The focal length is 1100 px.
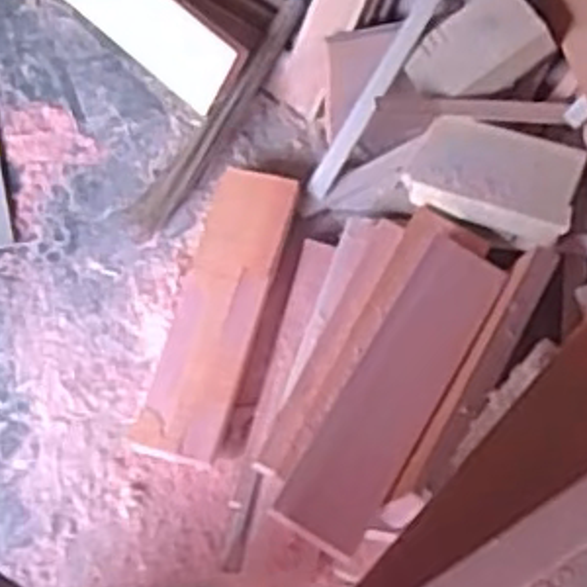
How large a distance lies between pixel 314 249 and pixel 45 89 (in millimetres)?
493

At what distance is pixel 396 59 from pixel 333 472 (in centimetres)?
60.0

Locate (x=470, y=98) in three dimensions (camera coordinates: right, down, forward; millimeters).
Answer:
(244, -268, 1510)

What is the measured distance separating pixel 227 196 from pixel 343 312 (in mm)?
261

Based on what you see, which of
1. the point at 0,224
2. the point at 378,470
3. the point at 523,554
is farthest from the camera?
the point at 0,224

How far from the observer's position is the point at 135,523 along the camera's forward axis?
1.379 metres

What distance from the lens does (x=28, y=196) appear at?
5.197 feet

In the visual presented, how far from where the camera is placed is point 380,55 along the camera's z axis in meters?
1.525

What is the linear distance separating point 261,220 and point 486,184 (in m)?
0.319

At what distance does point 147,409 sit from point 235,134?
1.444 ft

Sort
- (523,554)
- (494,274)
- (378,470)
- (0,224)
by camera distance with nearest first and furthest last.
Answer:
1. (523,554)
2. (378,470)
3. (494,274)
4. (0,224)

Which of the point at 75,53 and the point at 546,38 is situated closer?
the point at 546,38

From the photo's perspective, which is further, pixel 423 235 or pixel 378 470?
pixel 423 235

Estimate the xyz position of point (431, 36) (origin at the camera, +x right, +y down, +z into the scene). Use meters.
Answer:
(0.194, -0.362, 1.539)

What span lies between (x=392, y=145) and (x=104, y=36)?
485mm

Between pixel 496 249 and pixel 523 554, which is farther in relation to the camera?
pixel 496 249

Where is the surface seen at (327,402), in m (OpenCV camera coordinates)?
(0.042, 0.132, 1.338)

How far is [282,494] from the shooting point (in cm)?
128.0

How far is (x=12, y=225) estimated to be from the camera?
5.104 feet

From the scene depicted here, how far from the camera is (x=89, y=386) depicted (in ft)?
4.768

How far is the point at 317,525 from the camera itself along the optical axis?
1266 mm

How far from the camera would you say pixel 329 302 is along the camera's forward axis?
1471mm

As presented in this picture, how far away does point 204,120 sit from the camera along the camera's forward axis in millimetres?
1624
